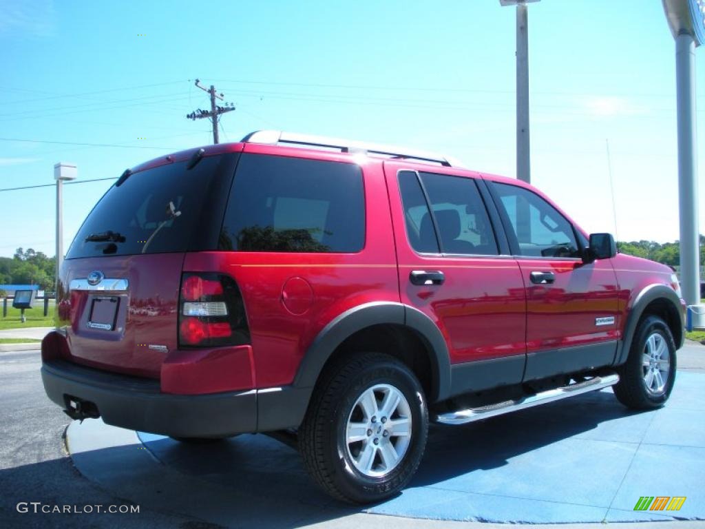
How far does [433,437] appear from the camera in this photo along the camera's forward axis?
5.08m

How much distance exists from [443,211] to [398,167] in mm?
459

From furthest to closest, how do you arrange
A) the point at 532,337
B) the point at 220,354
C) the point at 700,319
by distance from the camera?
the point at 700,319 → the point at 532,337 → the point at 220,354

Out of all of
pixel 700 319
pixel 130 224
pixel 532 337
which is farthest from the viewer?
pixel 700 319

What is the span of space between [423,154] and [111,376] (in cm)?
248

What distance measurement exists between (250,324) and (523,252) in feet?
7.82

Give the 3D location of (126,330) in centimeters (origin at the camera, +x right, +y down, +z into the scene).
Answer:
(-119, 35, 329)

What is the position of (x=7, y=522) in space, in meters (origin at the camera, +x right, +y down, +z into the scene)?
(-1.83, 1.37, 3.32)

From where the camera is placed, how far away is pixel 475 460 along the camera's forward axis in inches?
173

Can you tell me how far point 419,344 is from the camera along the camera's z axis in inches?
152

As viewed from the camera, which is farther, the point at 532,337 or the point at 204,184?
the point at 532,337

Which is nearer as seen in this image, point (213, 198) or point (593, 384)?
point (213, 198)

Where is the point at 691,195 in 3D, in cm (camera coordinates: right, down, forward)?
(785, -159, 1446)

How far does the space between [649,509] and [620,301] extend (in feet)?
7.23

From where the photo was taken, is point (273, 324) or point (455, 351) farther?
point (455, 351)

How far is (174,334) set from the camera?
3025 mm

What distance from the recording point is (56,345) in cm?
399

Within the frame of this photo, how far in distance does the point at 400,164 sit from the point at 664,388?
3.64m

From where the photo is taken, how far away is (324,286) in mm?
3281

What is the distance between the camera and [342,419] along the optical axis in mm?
3283

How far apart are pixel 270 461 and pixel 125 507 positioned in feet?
3.83

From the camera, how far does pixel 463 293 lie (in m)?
3.96

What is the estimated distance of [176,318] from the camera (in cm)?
302
